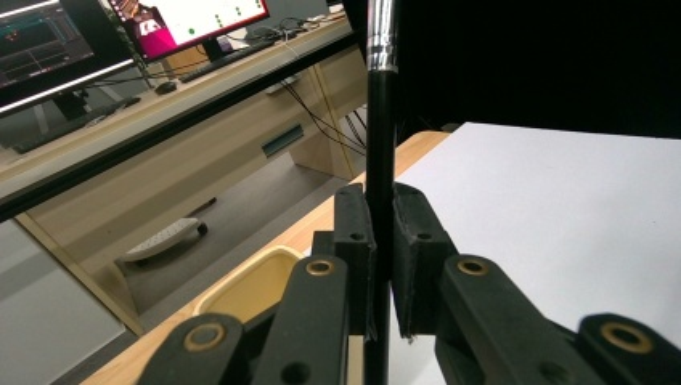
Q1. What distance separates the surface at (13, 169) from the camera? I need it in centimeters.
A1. 103 cm

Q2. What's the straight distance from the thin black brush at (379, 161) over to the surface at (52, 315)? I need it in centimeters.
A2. 150 cm

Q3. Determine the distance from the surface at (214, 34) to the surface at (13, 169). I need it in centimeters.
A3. 94 cm

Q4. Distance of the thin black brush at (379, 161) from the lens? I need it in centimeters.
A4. 9 cm

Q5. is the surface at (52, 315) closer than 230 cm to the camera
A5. Yes

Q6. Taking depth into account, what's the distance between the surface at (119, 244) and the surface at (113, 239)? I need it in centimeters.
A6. 3 cm

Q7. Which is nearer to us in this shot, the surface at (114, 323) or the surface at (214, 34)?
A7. The surface at (114, 323)

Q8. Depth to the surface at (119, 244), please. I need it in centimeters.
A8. 127 cm

